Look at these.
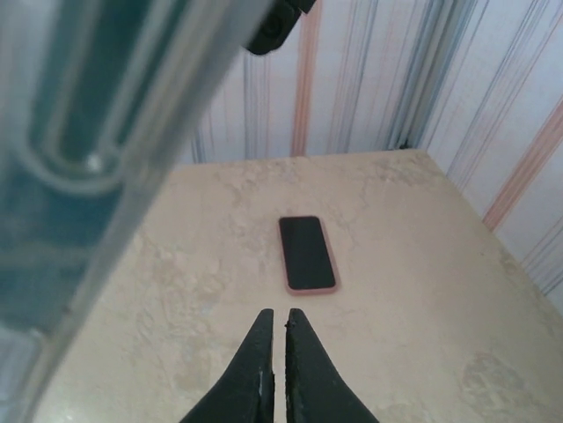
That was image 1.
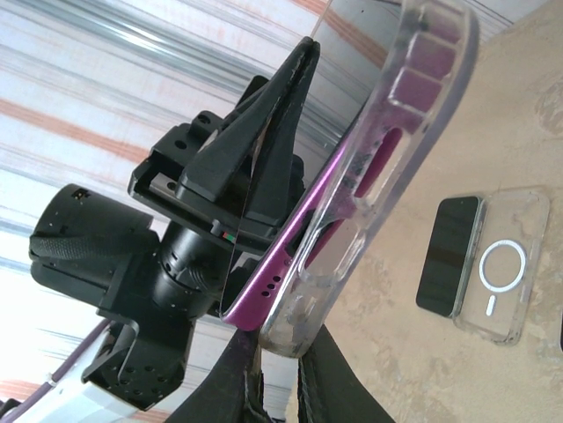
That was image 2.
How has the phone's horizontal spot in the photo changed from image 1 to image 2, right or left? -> Right
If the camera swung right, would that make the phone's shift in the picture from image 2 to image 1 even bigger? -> Yes
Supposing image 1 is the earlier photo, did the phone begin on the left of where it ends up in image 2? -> Yes
